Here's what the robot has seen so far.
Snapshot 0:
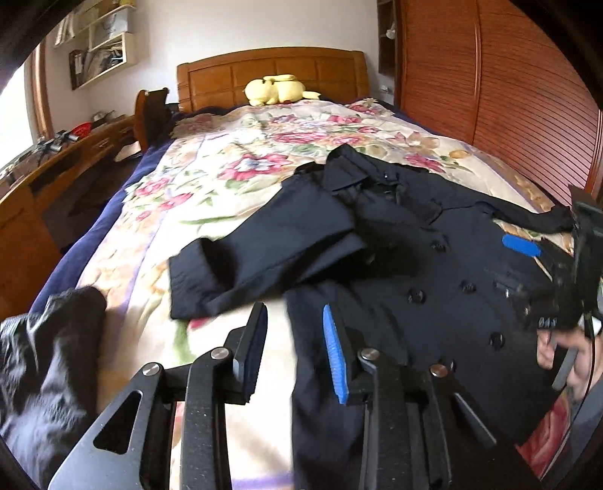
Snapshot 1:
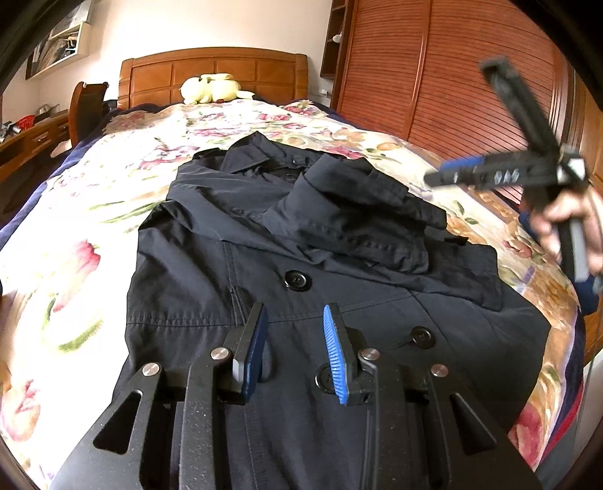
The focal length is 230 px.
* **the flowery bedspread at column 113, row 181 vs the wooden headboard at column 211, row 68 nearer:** the flowery bedspread
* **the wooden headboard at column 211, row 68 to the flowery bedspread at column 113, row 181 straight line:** 1396 mm
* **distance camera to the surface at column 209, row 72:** 1175 mm
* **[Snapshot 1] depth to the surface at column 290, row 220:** 240 mm
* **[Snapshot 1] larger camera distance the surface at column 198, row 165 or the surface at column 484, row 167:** the surface at column 198, row 165
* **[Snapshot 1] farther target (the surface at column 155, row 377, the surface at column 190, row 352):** the surface at column 190, row 352
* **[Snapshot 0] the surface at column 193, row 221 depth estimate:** 413 mm
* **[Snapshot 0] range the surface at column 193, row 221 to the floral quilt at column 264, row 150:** 402 mm
